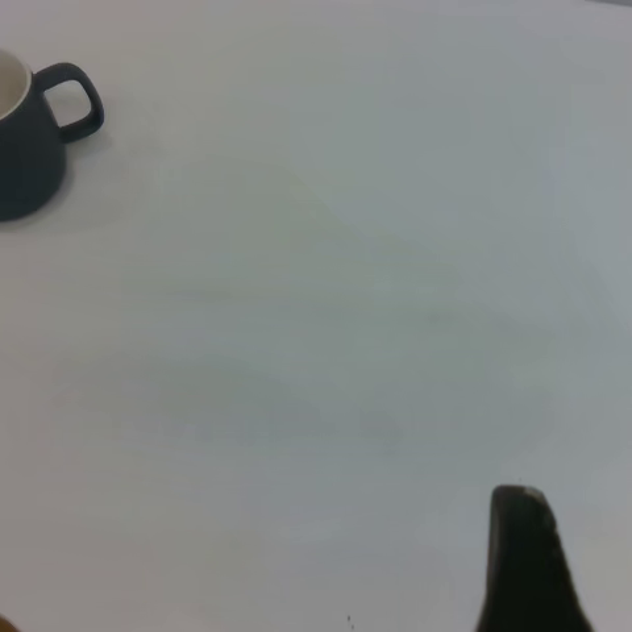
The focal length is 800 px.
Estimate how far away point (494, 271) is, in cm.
55.8
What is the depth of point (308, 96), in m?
0.625
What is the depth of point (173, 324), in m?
0.513
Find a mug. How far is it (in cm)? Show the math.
Location: (9, 154)
Opposite edges: (28, 67), (28, 213)
Span in pixels = 213 - 67 = 146 px
Physical span ≈ 9.7 cm
Distance from the camera = focal length × physical span / span in pixels = 800 × 9.7 / 146 = 53.2 cm
